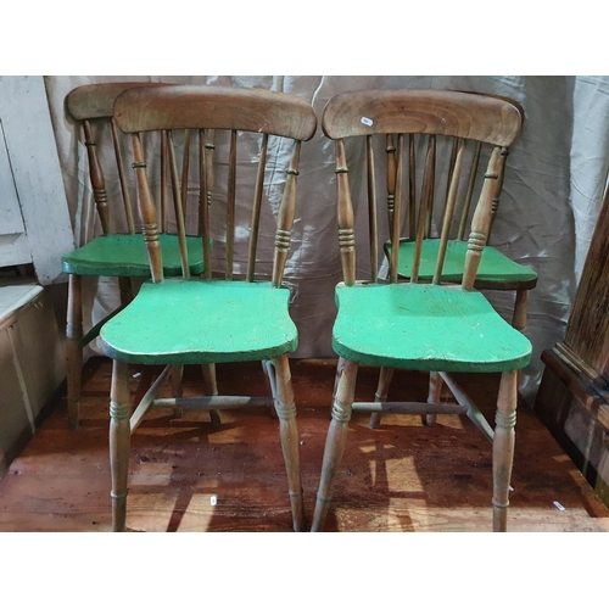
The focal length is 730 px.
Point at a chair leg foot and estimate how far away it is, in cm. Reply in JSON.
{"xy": [289, 439], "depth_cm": 144.7}
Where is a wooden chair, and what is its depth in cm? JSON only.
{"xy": [210, 299], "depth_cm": 151.9}
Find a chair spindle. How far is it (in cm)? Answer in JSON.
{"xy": [205, 194], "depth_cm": 156.8}
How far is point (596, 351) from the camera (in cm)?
169.5
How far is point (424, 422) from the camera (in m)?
1.863
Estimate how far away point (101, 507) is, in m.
1.585
